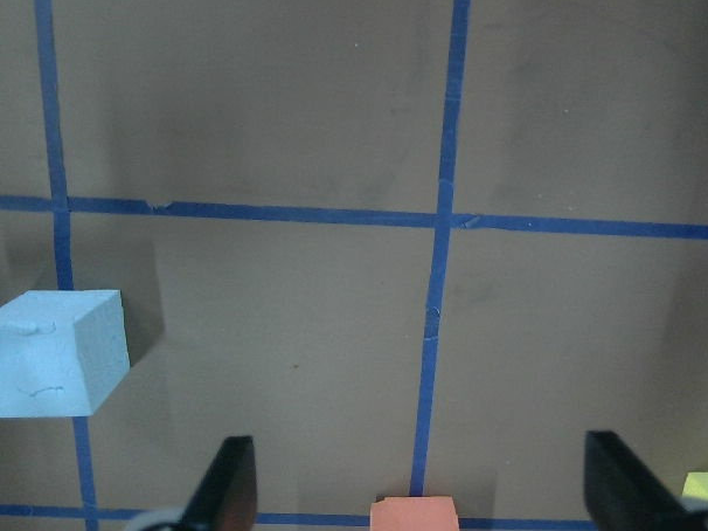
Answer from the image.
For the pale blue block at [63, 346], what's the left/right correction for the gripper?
Left: 7.4in
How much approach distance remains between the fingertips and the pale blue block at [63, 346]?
5.7in
